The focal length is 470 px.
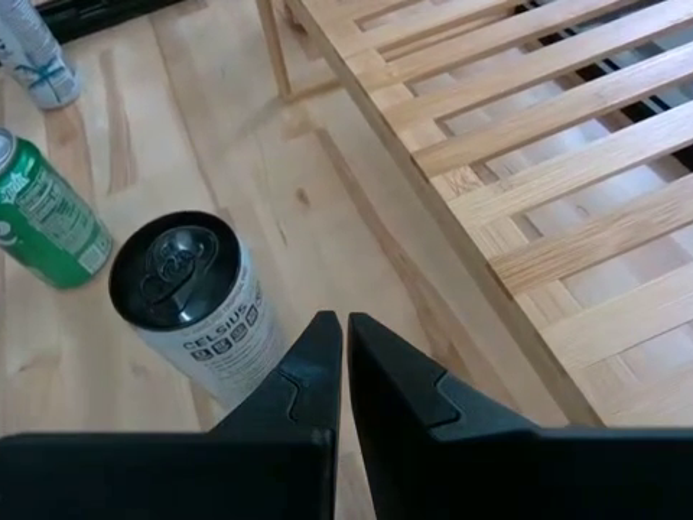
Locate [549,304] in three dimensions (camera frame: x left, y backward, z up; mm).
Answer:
(-63, -152, -14)

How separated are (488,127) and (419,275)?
0.554 ft

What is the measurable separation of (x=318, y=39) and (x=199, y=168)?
21.7 cm

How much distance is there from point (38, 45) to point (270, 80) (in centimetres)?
23.0

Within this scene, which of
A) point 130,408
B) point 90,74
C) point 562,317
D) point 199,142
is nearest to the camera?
point 562,317

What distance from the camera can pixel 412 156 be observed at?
186 mm

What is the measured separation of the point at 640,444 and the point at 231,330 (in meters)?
0.16

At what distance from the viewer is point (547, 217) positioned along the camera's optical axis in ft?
1.17

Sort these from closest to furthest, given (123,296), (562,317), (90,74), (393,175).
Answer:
(562,317) < (123,296) < (393,175) < (90,74)

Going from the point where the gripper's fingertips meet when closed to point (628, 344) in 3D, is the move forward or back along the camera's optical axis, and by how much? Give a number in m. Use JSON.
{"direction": "forward", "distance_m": 0.033}

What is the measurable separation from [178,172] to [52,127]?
6.93 inches

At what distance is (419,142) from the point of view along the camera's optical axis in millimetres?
190

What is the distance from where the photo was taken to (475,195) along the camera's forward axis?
6.87 inches

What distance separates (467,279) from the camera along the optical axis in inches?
13.46

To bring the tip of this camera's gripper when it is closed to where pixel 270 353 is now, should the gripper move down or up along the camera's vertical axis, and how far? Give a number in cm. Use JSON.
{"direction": "down", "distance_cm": 2.7}

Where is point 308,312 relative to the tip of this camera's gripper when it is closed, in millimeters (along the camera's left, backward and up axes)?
(30, -228, -20)

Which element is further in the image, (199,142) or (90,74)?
(90,74)

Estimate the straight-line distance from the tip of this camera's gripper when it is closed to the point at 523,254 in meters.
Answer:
0.08

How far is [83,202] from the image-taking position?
342 millimetres

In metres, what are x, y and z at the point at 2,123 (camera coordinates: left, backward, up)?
(0.379, -0.480, 0.150)

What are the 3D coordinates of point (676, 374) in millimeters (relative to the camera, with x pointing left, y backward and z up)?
(-92, -138, -32)

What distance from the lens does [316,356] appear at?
0.262ft

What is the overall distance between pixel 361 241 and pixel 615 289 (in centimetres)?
17.4

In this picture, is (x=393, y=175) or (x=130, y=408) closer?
(x=130, y=408)

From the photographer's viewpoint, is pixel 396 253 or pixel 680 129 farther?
pixel 396 253

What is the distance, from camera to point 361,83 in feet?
0.69

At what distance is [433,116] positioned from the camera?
0.642 ft
